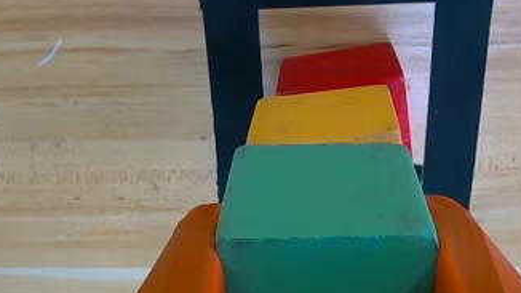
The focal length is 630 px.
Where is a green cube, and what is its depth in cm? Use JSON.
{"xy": [323, 248], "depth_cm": 11.3}
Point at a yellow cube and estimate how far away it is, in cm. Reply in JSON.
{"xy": [320, 119], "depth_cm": 17.2}
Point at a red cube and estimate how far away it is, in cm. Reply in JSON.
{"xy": [342, 69], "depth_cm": 21.2}
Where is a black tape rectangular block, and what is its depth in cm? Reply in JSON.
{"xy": [461, 40], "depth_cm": 22.5}
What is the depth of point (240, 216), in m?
0.12
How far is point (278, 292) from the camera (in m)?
0.12
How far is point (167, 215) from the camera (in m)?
0.26
